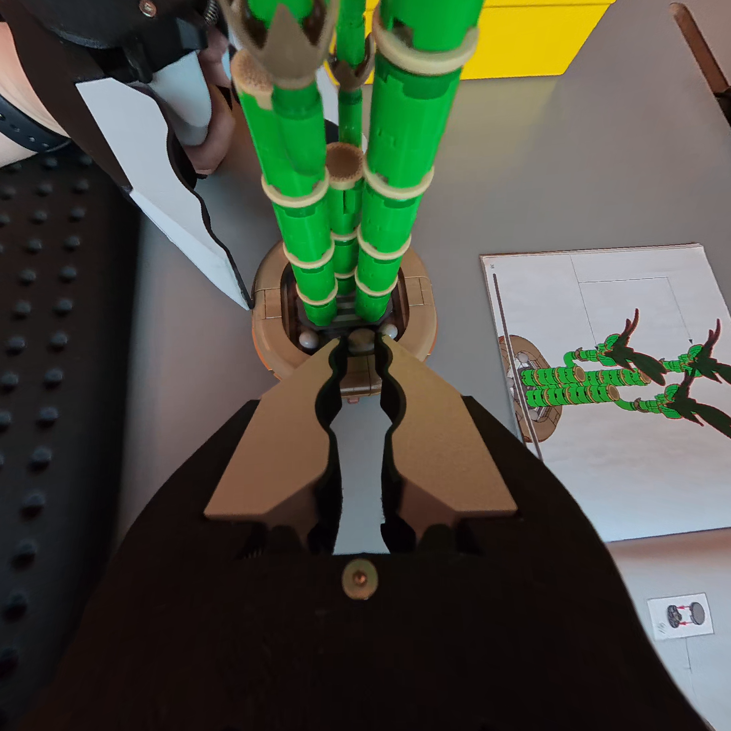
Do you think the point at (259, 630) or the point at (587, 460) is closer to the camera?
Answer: The point at (259, 630).
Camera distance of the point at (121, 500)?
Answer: 17.5 cm.
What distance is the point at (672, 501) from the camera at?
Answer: 18.6 cm.
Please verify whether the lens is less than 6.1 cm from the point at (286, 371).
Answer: No.
